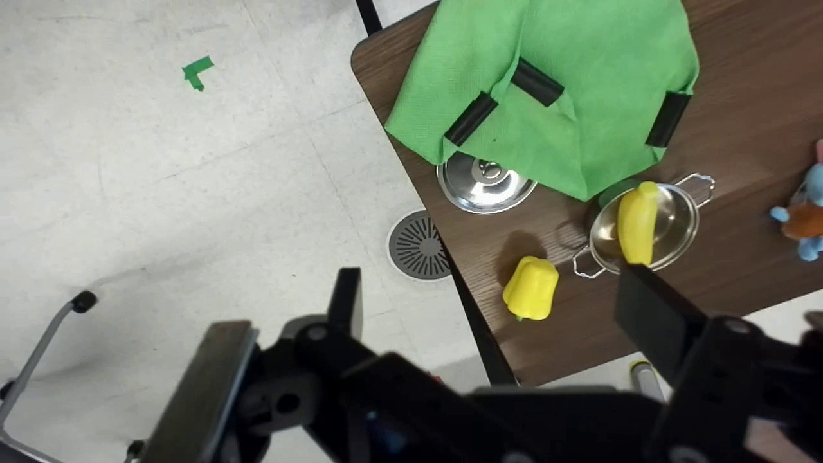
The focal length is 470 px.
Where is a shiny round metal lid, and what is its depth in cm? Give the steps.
Pixel: (476, 195)
Opposite edges: (436, 168), (519, 204)
Span in the image = sqrt((519 - 436)^2 + (204 - 168)^2) = 90 px
Physical span ≈ 9.0 cm
Depth = focal length * physical span / span in the image = 470 * 9.0 / 90 = 47.0 cm
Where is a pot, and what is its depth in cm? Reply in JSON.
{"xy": [675, 221], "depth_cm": 46.9}
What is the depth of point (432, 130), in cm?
40.7
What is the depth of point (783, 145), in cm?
43.8
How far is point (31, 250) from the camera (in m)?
1.257
